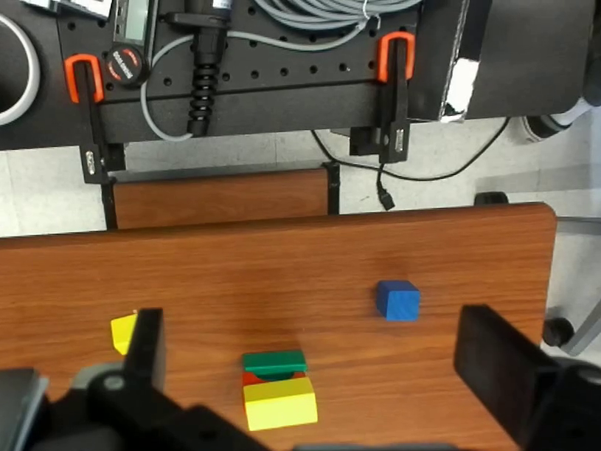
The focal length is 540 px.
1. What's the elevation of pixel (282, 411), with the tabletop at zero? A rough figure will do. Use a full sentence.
Relative to the tabletop, the height of pixel (282, 411) is 7 cm.
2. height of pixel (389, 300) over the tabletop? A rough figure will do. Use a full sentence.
Pixel (389, 300) is 3 cm above the tabletop.
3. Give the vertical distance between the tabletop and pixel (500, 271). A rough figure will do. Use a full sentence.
Relative to the tabletop, the height of pixel (500, 271) is 0 cm.
